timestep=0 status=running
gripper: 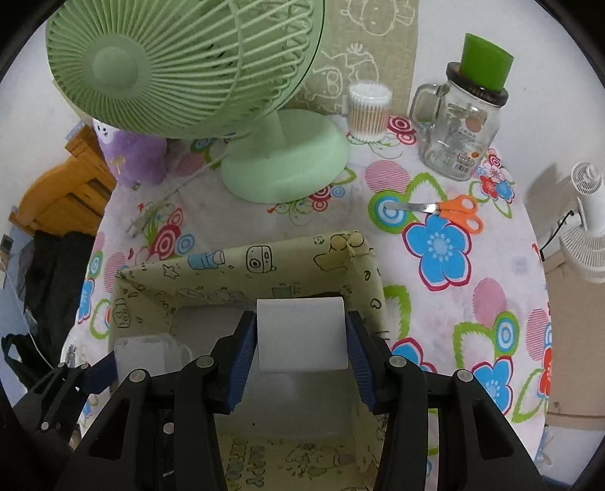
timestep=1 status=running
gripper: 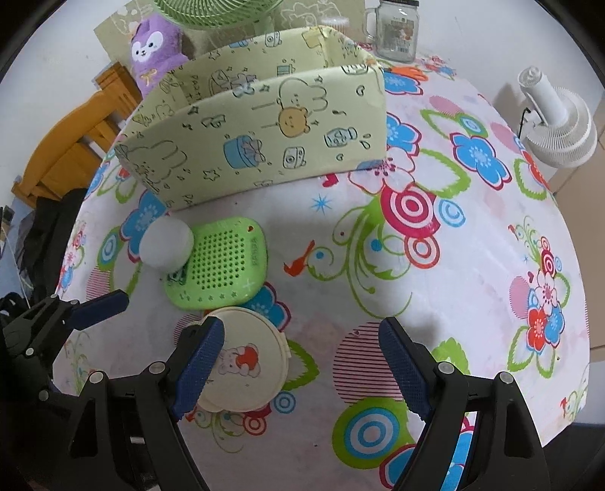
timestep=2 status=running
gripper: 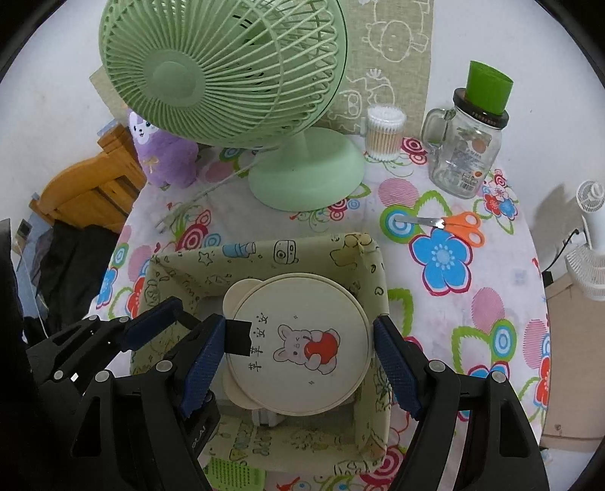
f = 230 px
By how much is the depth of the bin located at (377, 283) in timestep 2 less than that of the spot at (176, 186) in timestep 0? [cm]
17 centimeters

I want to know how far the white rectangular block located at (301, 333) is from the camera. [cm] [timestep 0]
11 centimeters

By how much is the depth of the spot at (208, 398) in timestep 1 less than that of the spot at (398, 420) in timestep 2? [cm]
4 centimeters

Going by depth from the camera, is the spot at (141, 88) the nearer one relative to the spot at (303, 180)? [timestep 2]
yes

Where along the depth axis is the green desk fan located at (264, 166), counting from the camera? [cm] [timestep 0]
26 centimeters

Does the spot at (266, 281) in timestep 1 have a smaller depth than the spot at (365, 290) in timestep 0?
no

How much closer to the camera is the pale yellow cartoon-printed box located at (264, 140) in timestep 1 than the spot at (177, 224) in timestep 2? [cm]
19 centimeters

